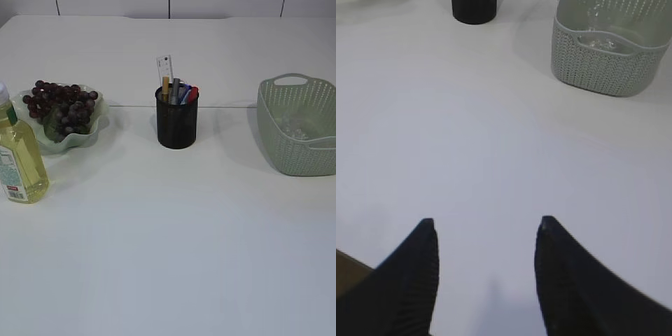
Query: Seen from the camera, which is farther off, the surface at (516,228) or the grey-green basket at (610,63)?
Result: The grey-green basket at (610,63).
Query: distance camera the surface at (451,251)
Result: Approximately 34.5 centimeters.
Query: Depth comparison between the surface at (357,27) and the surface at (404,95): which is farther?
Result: The surface at (357,27).
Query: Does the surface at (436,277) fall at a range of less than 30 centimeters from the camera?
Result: Yes.
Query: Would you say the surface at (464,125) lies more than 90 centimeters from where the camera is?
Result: No.
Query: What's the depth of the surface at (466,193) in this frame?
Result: Approximately 38.6 centimeters.
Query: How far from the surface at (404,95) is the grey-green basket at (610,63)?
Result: Approximately 27.7 centimeters.
